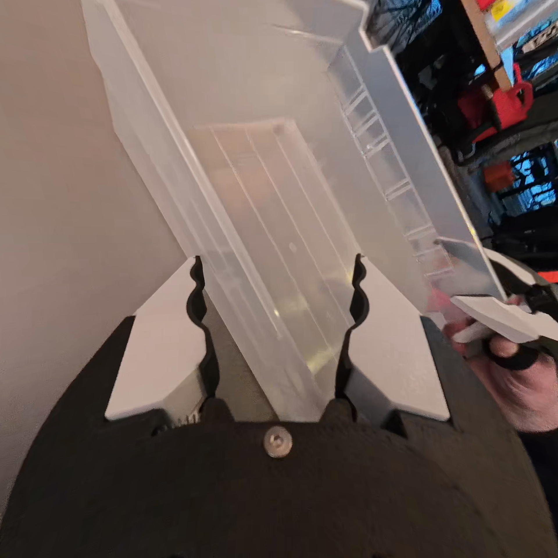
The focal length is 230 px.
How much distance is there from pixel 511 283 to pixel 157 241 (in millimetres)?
315

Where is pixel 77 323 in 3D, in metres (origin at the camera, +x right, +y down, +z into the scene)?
(-0.115, 0.025, 0.133)

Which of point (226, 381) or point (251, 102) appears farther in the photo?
point (251, 102)

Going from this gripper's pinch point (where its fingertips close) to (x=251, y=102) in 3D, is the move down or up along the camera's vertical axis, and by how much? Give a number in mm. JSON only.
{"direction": "up", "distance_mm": 144}

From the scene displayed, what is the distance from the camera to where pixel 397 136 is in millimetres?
204

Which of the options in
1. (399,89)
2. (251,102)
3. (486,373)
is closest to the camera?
(399,89)

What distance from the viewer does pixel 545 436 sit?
23.1 centimetres

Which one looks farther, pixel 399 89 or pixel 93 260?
pixel 399 89

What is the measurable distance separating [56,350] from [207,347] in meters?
0.111

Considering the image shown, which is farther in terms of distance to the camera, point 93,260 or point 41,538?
point 93,260

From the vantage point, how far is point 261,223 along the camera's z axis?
0.700ft

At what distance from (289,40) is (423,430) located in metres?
0.255

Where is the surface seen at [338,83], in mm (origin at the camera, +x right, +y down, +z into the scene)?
(55, -181, 217)

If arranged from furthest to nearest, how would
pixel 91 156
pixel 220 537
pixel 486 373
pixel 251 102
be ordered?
pixel 486 373 > pixel 251 102 > pixel 91 156 > pixel 220 537

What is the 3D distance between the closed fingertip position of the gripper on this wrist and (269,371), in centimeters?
7.4

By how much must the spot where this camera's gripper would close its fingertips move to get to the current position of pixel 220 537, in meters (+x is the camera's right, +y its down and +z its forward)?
(-0.010, 0.057, -0.114)

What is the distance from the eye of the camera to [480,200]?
10.785 ft

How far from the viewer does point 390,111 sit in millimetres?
199

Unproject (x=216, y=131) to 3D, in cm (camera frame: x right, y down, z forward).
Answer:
(-5.5, -12.9, 20.6)

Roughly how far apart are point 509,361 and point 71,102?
0.383 meters

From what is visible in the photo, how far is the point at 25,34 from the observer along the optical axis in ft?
0.495

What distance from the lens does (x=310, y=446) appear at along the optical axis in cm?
4.8

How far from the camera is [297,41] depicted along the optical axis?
185 millimetres

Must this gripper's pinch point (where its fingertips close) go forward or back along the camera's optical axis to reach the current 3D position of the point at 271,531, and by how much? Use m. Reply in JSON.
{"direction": "back", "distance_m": 0.113}

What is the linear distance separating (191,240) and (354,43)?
0.215 m

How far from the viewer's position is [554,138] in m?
1.734

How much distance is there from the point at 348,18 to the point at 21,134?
243 mm
